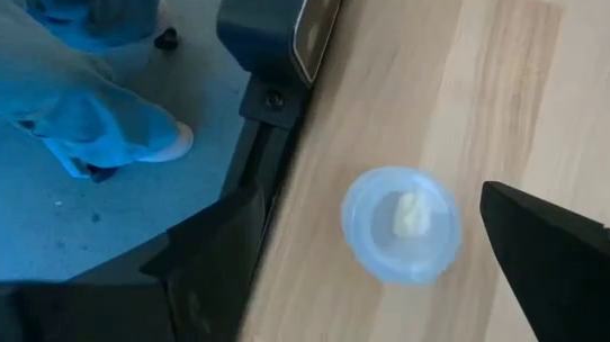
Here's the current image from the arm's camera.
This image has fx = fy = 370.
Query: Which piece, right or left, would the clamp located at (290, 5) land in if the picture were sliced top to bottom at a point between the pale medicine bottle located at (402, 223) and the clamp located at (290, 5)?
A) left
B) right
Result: A) left
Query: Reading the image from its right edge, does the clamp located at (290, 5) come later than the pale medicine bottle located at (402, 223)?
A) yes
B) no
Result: A) yes
